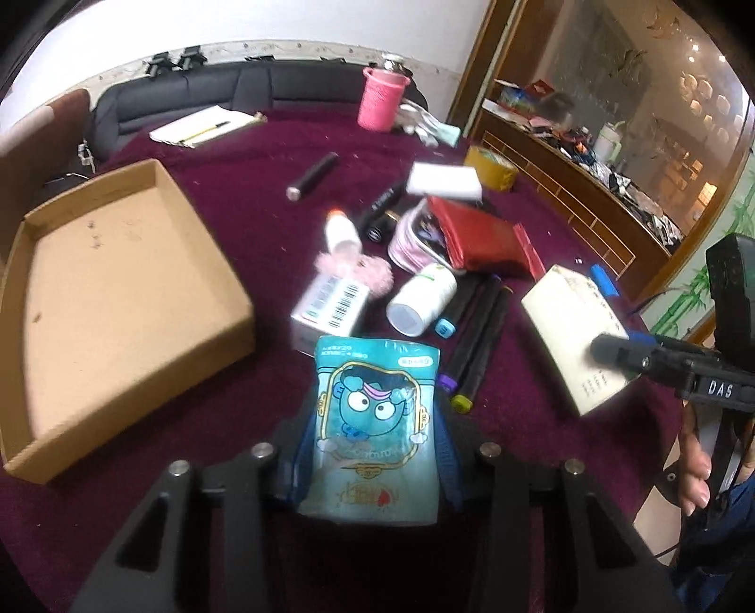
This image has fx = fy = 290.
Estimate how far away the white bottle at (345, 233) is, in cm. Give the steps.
Physical size: about 2.6 cm
Edge pixels: (326, 237), (356, 231)
Size in the image = sqrt((356 - 326)^2 + (237 - 231)^2) = 31 px
Distance from the camera = focal length * physical size / size in the image = 290 * 2.6 / 31 = 24.3 cm
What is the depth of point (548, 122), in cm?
101.9
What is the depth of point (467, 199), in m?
0.277
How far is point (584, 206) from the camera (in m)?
0.833
